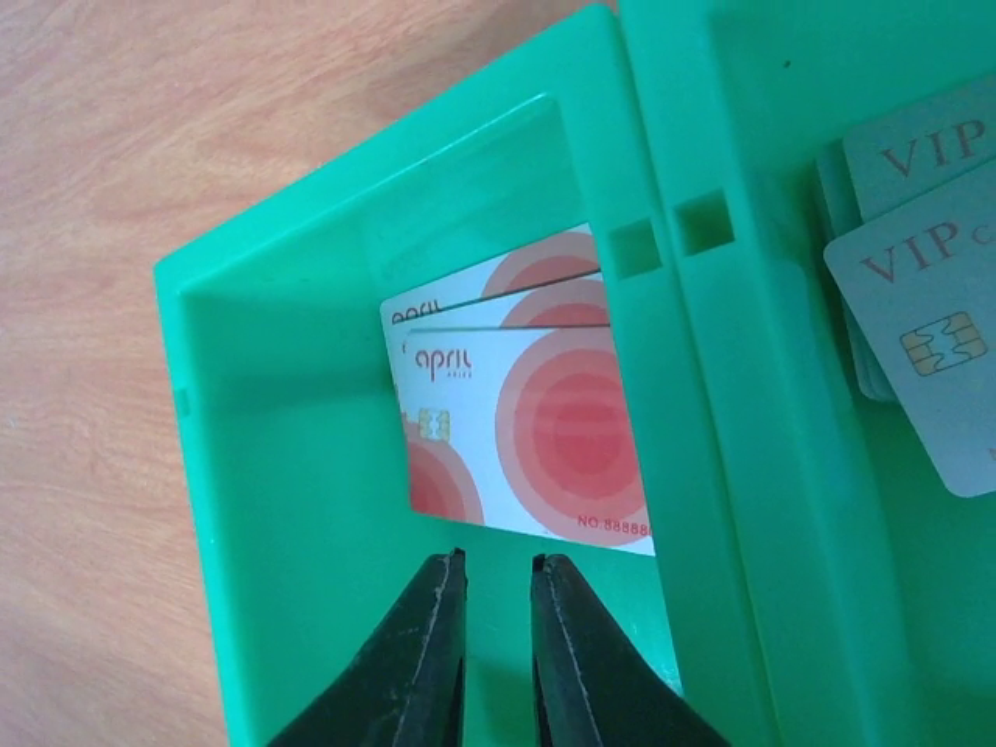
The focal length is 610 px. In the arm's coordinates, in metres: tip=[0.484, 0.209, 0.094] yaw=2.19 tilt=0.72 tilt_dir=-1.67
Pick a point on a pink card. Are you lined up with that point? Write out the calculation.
Pink card: pixel (517, 419)
Where the gripper would land, going straight down: (635, 512)
Gap right in the image ≈ -0.033 m
Gap up in the image ≈ 0.021 m
Image right, in the arm's axes = (cos(yaw), sin(yaw)) = (cos(2.19), sin(2.19)) = (-0.580, 0.814)
Image up, in the arm's axes = (-sin(yaw), cos(yaw)) = (-0.814, -0.580)
Move = gap right × image right + gap up × image up = -0.033 × (-0.580, 0.814) + 0.021 × (-0.814, -0.580) = (0.002, -0.039) m
Target = tip + move = (0.484, 0.209) + (0.002, -0.039) = (0.486, 0.170) m
Length of the move = √(0.002² + (-0.039)²) = 0.039 m
Lined up (within 0.02 m)? 0.039 ≥ 0.02, so no
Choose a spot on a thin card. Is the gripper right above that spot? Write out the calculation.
Thin card: pixel (914, 271)
Where the gripper would land, going straight down: (635, 512)
Gap right in the image ≈ 0.054 m
Gap up in the image ≈ 0.052 m
Image right, in the arm's axes = (cos(yaw), sin(yaw)) = (cos(2.19), sin(2.19)) = (-0.580, 0.814)
Image up, in the arm's axes = (-sin(yaw), cos(yaw)) = (-0.814, -0.580)
Move = gap right × image right + gap up × image up = 0.054 × (-0.580, 0.814) + 0.052 × (-0.814, -0.580) = (-0.074, 0.014) m
Target = tip + move = (0.484, 0.209) + (-0.074, 0.014) = (0.410, 0.223) m
Length of the move = √((-0.074)² + 0.014²) = 0.075 m
Lined up (within 0.02 m)? 0.075 ≥ 0.02, so no
